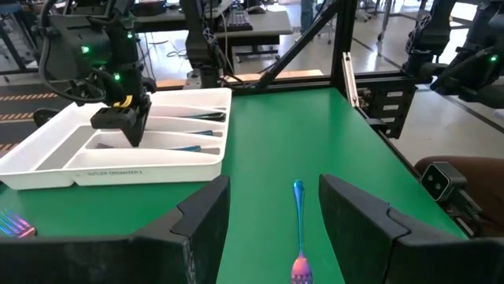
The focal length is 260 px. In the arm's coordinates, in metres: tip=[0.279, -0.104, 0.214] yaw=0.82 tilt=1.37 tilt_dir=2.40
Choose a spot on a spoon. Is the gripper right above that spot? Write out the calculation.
Spoon: pixel (299, 236)
Spot straight below the gripper: below the image
Error right in the image ≈ 0.042 m
Error up in the image ≈ 0.146 m
Image right, in the arm's axes = (cos(yaw), sin(yaw)) = (cos(0.82), sin(0.82)) = (0.682, 0.731)
Image up, in the arm's axes = (-sin(yaw), cos(yaw)) = (-0.731, 0.682)
Move = error right · image right + error up · image up = 0.042 · (0.682, 0.731) + 0.146 · (-0.731, 0.682) = (-0.078, 0.130) m
New position = tip + move = (0.279, -0.104) + (-0.078, 0.130) = (0.201, 0.026) m
Distance to move = √((-0.078)² + 0.130²) = 0.152 m
Lined up (within 0.02 m)? 0.152 ≥ 0.02, so no
